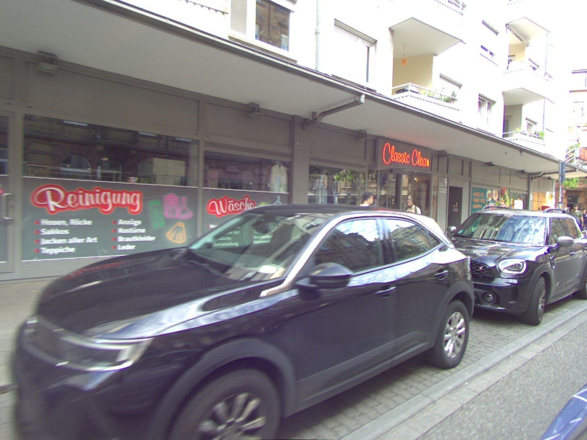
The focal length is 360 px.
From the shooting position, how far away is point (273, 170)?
8575 mm

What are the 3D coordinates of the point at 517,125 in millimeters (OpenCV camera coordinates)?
(10514, -4239, 17047)

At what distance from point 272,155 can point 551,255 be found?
18.3ft

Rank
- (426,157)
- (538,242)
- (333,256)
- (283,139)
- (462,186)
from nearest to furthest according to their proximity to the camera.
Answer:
(333,256) < (538,242) < (283,139) < (426,157) < (462,186)

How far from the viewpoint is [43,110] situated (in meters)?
5.64

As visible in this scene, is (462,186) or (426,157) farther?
(462,186)

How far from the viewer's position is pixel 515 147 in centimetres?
1293

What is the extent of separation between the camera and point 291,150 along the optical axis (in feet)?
28.7

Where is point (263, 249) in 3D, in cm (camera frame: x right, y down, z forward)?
(-32, 31, 393)

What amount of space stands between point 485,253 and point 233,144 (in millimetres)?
5189

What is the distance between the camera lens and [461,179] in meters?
14.2

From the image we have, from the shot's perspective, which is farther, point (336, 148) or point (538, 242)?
point (336, 148)

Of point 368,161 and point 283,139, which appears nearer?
point 283,139

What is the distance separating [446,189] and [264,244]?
37.7 feet

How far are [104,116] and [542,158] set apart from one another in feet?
54.1

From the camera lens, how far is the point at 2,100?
17.4 ft

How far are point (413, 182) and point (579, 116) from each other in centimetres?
4181

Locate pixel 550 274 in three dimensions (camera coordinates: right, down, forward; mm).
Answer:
(3635, 747, 5163)

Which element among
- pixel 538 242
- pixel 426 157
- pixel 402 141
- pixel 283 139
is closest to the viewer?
pixel 538 242

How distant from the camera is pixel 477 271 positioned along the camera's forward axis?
5.20m

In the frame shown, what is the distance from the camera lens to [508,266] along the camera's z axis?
4.90 metres

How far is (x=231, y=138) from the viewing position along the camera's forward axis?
7.69 meters

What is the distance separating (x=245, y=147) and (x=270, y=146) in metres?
0.64
